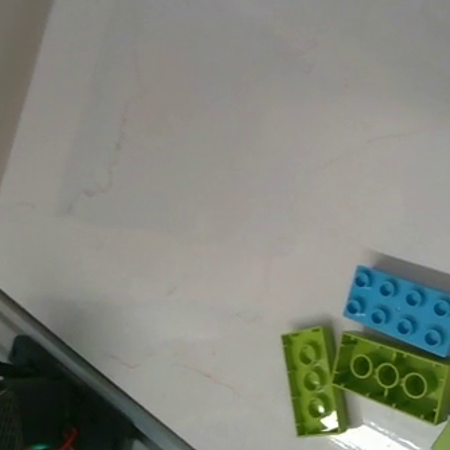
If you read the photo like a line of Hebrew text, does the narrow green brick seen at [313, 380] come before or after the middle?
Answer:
Before
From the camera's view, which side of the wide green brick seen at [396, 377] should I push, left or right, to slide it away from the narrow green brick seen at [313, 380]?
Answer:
Left
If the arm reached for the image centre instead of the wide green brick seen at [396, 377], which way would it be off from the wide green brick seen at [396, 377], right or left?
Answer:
Left
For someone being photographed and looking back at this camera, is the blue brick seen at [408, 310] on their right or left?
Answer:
Left
